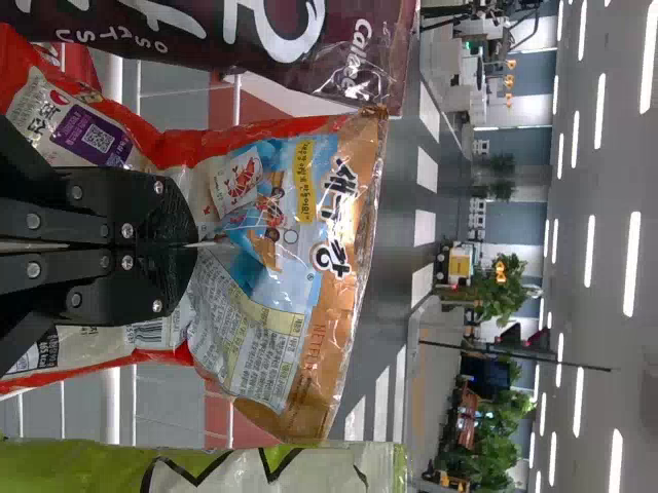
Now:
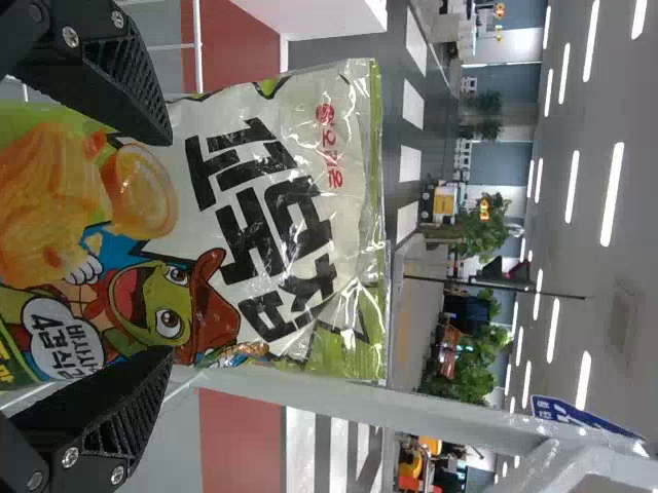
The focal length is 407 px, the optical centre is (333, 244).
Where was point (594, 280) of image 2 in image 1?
[619, 351]
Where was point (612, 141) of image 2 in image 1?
[628, 209]
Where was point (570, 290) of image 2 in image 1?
[594, 360]
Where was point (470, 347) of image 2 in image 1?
[490, 414]
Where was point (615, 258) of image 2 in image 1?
[640, 330]
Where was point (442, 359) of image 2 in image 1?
[460, 427]
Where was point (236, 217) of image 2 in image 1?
out of view
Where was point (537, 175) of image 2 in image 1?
[553, 235]
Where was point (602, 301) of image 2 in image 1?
[630, 374]
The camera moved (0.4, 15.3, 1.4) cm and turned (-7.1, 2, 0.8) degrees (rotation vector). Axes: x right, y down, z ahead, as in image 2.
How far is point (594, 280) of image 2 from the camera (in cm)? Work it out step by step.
In image 1: (619, 351)
Lens distortion: small
Corrected for the turn = (619, 351) rotated by (7.1, -2, -0.8) degrees = (593, 293)
Disparity in y = 293 - 280 = 13 px
Pixels from centre = 293 - 244 = 49 px
Depth = (focal length * move down - pixels from centre * move ahead) / disparity = (407 * 15.3 - 49 * 1.4) / 13 = (6227.1 - 68.6) / 13 = 6158.5 / 13 = 473.7 cm
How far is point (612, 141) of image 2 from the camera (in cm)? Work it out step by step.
In image 1: (628, 209)
Lens distortion: small
Corrected for the turn = (628, 209) rotated by (7.1, -2, -0.8) degrees = (611, 155)
Disparity in y = 155 - 141 = 14 px
Pixels from centre = 155 - 244 = -89 px
Depth = (focal length * move down - pixels from centre * move ahead) / disparity = (407 * 15.3 - (-89) * 1.4) / 14 = (6227.1 - (-124.6)) / 14 = 6351.7 / 14 = 453.7 cm
